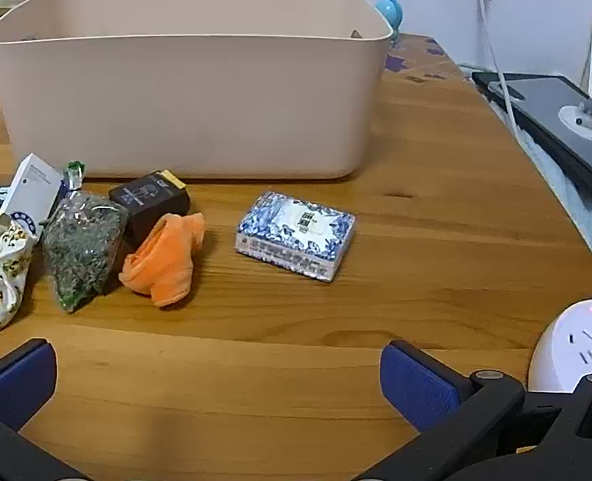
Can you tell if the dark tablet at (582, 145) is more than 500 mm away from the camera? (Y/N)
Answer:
Y
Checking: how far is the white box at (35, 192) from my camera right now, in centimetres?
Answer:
31.0 cm
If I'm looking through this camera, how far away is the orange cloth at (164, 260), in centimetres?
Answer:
27.4 cm
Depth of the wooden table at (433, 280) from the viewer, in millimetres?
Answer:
326 mm
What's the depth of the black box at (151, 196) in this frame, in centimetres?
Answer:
31.1 cm
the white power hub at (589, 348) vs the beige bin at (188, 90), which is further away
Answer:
the beige bin
